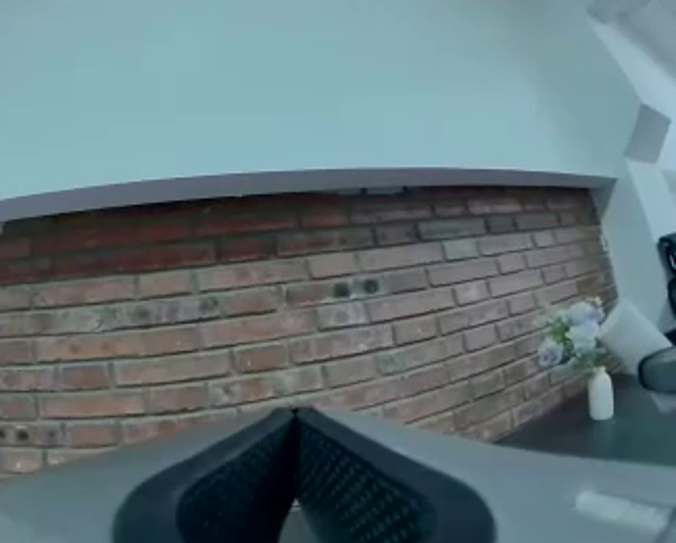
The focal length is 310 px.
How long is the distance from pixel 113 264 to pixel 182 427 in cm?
35.2

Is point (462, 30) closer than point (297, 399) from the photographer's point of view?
No

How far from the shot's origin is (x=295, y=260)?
2.163 ft

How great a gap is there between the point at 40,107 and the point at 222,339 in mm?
602

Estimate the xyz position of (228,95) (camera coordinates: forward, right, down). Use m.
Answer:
(0.533, -0.206, -0.347)

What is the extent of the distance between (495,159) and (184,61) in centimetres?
75.6

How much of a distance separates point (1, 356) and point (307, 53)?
0.942 meters

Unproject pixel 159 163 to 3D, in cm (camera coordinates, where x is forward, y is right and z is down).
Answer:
(46.7, -30.6, -18.6)

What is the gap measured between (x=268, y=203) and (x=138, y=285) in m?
0.322

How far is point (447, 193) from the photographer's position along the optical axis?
0.832 metres

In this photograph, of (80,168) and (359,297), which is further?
(359,297)

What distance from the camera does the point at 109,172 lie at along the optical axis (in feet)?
1.426

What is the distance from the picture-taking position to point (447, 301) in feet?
2.503

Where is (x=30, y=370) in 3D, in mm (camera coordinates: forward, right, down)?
(434, -593, 216)

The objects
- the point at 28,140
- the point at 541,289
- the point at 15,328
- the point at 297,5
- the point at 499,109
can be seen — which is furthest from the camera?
the point at 541,289

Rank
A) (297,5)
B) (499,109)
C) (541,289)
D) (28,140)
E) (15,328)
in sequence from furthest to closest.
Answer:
(541,289), (499,109), (297,5), (15,328), (28,140)

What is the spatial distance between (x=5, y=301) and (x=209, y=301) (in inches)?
17.69

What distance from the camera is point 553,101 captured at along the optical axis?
925 mm

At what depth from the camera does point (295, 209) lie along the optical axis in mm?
680

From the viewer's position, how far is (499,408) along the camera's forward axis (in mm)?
753

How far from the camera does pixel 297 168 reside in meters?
0.552

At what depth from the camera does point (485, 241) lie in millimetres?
841

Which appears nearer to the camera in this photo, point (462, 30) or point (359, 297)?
point (359, 297)
